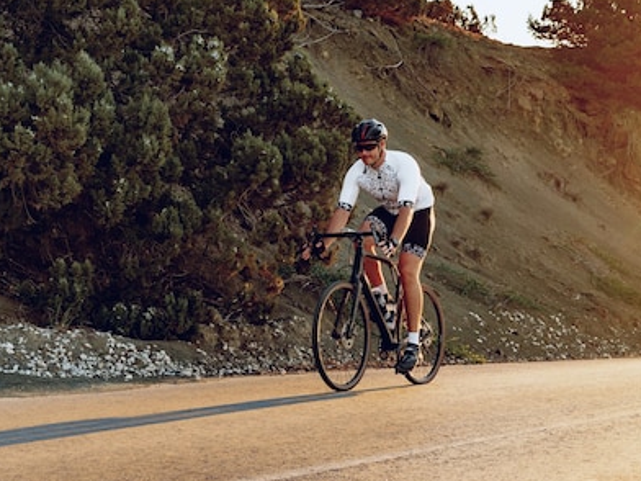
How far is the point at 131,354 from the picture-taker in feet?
40.4

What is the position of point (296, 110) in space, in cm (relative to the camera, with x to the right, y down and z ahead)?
(-29, -158, 1456)

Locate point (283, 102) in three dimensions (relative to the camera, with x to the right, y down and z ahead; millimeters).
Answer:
(-448, -1673, 14540)

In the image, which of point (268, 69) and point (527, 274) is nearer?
point (268, 69)

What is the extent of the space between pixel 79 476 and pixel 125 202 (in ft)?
23.7

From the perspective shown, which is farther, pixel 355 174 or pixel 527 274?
pixel 527 274

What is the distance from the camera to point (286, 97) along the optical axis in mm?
14544

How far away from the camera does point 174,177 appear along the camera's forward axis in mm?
13655

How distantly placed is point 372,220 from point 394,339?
1118mm

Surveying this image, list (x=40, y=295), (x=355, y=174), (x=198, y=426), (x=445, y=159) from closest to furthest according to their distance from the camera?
(x=198, y=426) < (x=355, y=174) < (x=40, y=295) < (x=445, y=159)

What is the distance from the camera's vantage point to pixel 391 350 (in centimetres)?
1071

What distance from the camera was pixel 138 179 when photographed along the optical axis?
42.7 feet

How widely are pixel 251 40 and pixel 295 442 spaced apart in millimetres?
8562

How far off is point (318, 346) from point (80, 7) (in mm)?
5806

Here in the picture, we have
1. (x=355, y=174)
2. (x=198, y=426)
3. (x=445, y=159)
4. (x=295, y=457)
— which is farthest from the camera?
(x=445, y=159)

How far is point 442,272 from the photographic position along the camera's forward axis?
73.7ft

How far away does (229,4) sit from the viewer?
48.5 feet

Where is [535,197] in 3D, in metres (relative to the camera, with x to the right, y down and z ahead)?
(5.75, -1.16, 32.53)

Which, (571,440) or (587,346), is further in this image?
(587,346)

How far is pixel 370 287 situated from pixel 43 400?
293 cm

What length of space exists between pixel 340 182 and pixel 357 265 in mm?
4904

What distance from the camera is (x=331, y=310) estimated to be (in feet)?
33.4

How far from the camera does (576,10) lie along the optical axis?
4006 centimetres
